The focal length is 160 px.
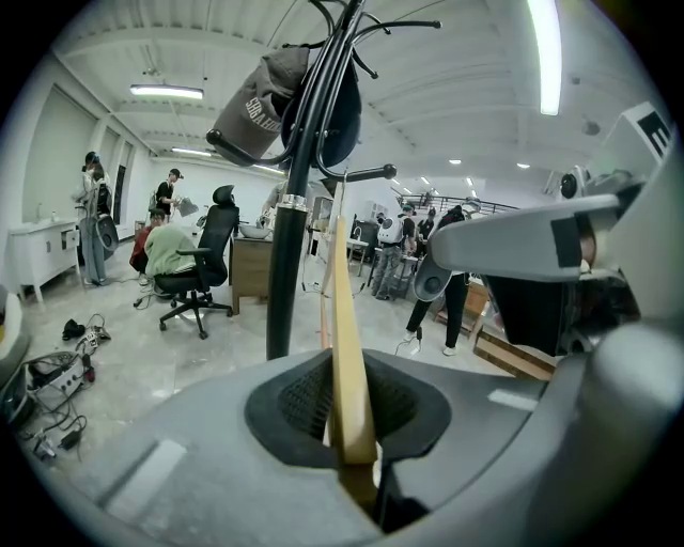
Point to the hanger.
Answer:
[344, 342]

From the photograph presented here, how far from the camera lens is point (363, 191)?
390.1 cm

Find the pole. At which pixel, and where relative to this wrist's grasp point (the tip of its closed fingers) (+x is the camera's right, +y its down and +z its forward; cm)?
(284, 268), offset (-10.1, -5.8, 14.5)

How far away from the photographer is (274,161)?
7.92 inches

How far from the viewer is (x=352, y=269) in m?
3.75

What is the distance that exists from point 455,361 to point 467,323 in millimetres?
1061

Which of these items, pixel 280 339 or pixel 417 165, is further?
pixel 417 165

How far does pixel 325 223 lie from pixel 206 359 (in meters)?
4.43

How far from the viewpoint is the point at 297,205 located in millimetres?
236

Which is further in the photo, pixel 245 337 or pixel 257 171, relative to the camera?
pixel 257 171

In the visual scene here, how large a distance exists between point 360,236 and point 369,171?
343.0 cm

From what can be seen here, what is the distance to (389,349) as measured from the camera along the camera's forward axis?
1437mm

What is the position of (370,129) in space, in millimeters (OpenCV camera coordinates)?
(490, -2462, 2239)

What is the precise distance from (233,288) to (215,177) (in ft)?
15.22

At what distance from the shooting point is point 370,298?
103.77 inches

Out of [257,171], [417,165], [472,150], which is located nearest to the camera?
[472,150]

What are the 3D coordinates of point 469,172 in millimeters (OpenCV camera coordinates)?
(2715, -2115, 2575)

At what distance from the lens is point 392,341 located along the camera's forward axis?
1.58 m

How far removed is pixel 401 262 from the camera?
2.74 meters
